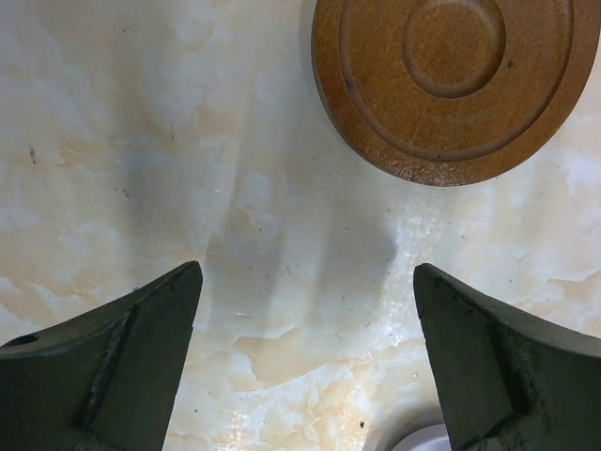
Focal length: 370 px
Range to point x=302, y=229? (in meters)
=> 0.159
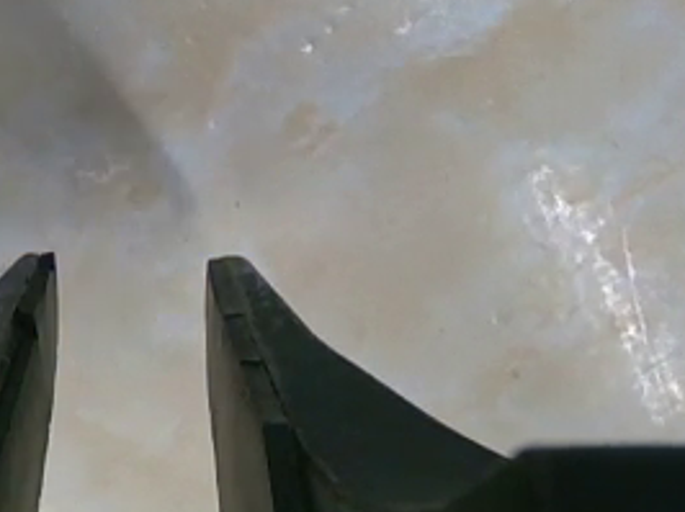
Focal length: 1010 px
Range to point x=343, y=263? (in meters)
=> 0.174
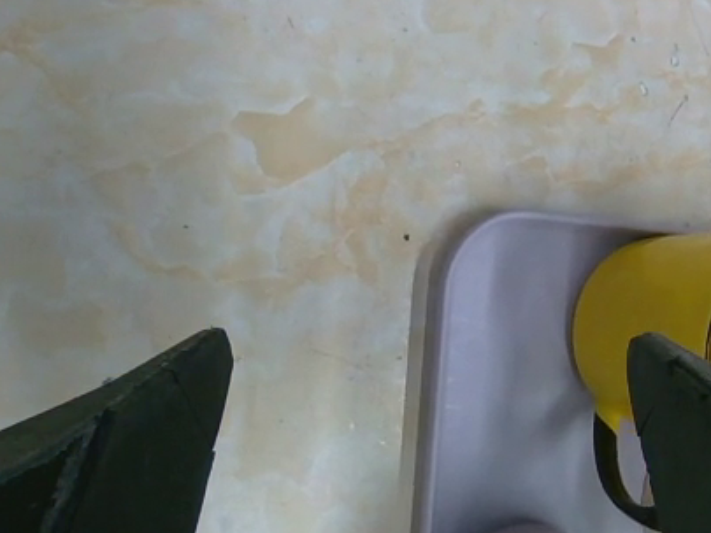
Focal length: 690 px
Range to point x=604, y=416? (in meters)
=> 0.274
